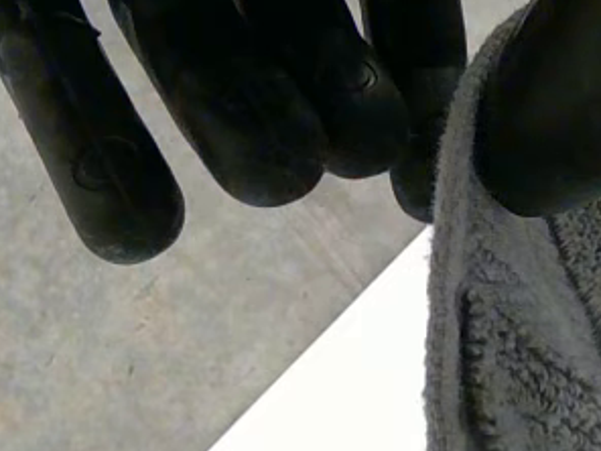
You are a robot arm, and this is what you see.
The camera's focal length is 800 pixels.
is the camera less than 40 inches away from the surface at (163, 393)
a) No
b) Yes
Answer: b)
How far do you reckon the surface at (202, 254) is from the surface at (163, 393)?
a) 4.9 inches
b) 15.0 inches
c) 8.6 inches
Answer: a)
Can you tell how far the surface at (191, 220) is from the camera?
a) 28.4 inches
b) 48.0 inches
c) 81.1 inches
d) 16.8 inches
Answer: a)
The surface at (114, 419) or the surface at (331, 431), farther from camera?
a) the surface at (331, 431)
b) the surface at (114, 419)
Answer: b)
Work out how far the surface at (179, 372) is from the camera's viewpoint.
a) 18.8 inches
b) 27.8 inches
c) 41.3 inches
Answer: b)
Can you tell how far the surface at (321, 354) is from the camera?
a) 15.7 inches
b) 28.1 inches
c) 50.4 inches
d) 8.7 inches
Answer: b)
